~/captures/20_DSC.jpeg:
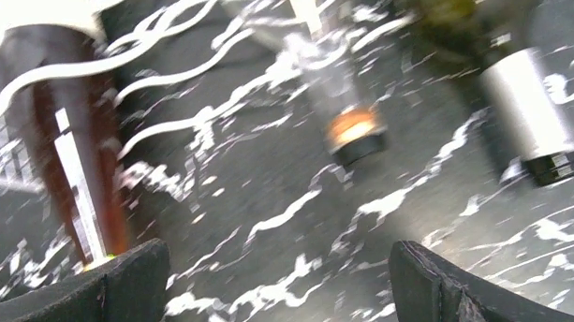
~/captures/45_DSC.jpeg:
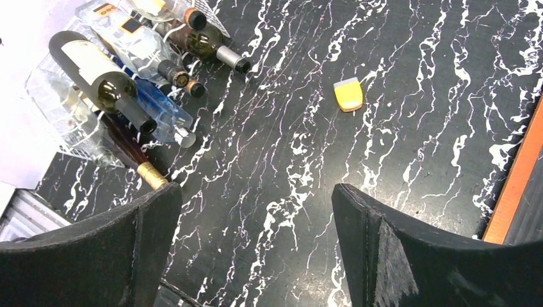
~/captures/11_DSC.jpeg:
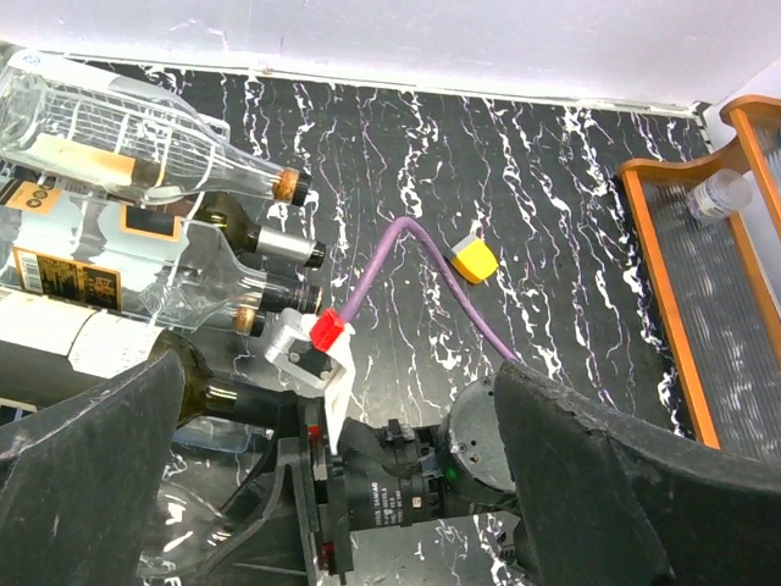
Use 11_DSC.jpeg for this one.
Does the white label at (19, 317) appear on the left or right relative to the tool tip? left
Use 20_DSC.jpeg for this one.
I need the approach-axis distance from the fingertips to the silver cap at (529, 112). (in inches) 3.1 inches
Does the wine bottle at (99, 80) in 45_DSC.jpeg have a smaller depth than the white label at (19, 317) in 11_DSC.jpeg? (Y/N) N
